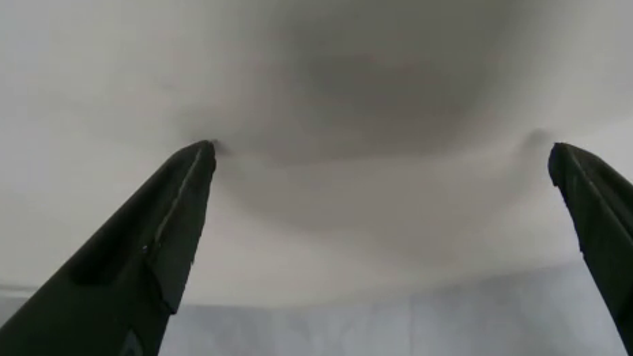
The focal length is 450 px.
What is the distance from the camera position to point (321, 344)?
2.404 ft

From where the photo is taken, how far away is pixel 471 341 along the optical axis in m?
0.63

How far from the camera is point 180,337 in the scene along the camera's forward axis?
87.9 cm

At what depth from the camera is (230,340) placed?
0.82 meters

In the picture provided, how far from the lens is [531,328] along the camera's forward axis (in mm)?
594

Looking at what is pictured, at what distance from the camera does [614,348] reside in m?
0.55

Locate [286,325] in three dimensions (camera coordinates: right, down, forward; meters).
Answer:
(-0.050, 0.252, 0.773)

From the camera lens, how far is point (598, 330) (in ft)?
1.83

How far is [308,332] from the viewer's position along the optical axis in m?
0.75

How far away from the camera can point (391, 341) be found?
0.68m
